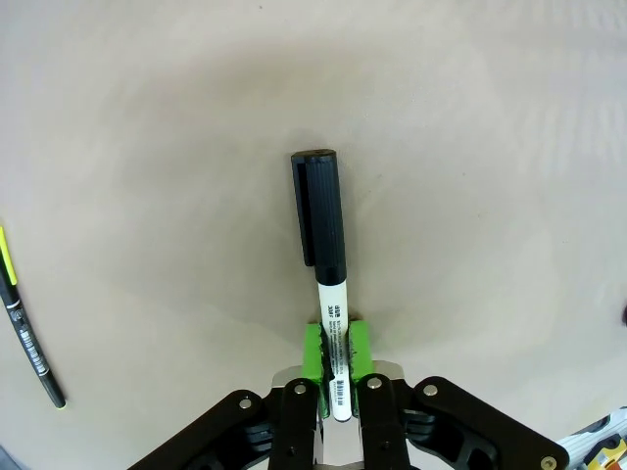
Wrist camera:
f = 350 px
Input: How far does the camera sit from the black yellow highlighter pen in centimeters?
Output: 14.4
